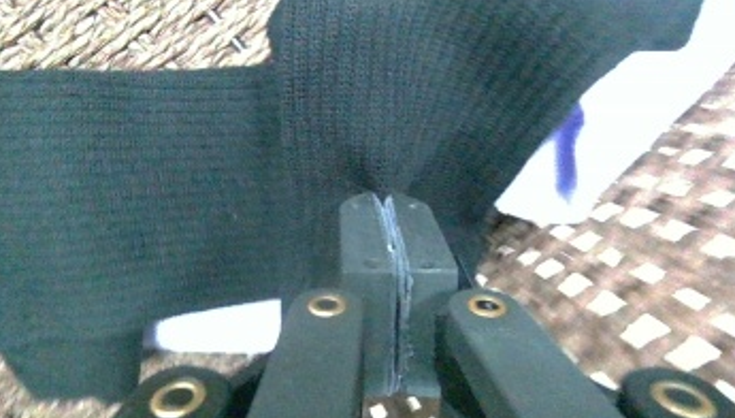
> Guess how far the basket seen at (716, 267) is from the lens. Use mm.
104
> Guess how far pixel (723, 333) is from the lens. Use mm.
93
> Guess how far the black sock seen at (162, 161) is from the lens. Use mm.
128
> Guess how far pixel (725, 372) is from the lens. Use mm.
88
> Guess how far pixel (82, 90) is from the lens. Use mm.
117
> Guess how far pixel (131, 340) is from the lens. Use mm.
137
